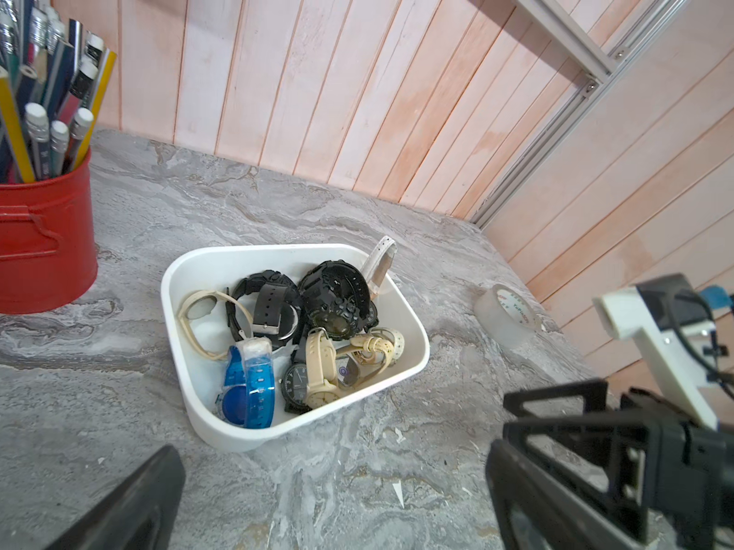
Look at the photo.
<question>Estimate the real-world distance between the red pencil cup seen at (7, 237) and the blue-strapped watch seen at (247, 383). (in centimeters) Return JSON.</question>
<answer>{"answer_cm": 17.2}</answer>
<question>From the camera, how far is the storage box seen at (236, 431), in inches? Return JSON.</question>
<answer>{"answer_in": 7.0}</answer>
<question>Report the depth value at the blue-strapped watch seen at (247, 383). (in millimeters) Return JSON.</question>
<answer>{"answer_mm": 195}</answer>
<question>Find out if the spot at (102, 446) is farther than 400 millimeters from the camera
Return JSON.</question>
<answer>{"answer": false}</answer>
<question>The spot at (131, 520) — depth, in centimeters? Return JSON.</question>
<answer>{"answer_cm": 6.4}</answer>
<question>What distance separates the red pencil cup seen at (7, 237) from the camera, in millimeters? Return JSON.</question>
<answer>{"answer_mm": 169}</answer>
